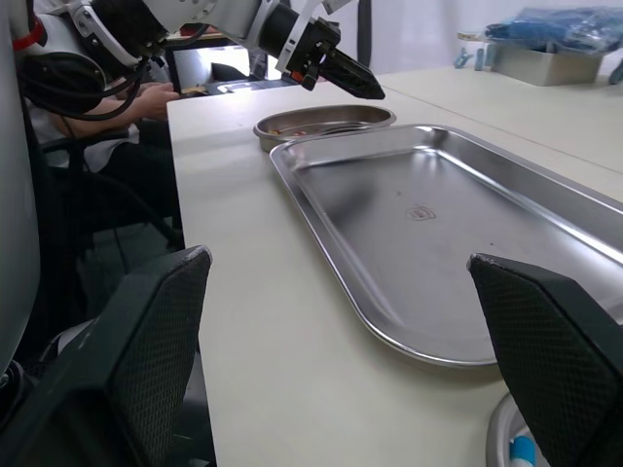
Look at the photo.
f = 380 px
Query: what's the real distance the spot at pixel x=552, y=188 to the spot at pixel x=494, y=174
Measure in m.
Result: approximately 0.060 m
Query: distance camera the spot at pixel x=161, y=315
Measure in m.
Result: approximately 0.069 m
Query: The spot at pixel x=222, y=131 — depth? Measure in m.
Result: approximately 0.536 m
